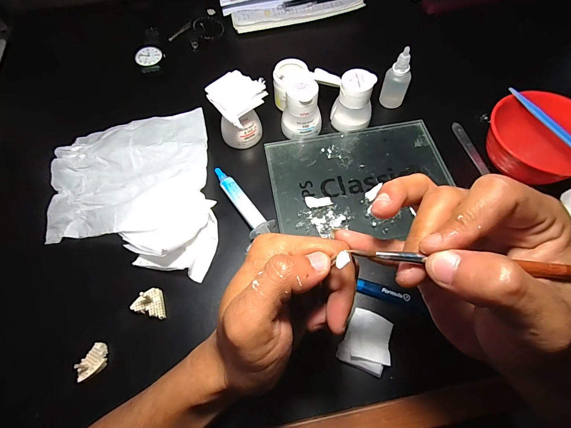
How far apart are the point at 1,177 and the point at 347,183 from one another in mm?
490

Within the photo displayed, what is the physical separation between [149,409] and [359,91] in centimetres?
34.3

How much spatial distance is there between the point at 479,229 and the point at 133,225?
306mm

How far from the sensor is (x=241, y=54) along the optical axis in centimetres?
52.8

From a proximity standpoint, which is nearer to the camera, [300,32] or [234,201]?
[234,201]

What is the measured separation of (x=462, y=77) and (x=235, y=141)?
1.601 ft

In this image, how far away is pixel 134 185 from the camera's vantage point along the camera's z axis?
1.166 ft

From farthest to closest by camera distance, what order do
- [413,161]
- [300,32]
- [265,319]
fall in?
[300,32] → [413,161] → [265,319]

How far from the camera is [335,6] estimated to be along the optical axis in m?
0.500

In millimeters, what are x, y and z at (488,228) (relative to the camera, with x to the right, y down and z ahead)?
(94, 7, 145)

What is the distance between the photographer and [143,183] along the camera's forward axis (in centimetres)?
35.7

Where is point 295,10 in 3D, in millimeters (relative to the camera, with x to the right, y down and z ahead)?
(16, -328, 503)

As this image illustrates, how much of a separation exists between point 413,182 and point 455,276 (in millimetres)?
63

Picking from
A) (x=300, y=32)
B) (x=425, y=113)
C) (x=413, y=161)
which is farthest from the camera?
(x=425, y=113)

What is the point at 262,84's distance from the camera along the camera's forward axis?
1.112ft

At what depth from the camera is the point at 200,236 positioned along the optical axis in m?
0.324

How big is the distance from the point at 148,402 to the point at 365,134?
34.0 centimetres

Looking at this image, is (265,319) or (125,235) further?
(125,235)

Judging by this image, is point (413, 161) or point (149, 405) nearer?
point (149, 405)

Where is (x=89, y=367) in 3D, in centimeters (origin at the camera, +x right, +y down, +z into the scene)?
(-16.9, 13.2, 27.0)

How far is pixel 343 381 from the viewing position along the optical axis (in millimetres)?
269

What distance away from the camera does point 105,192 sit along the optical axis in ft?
1.156

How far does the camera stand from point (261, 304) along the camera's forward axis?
0.498 feet
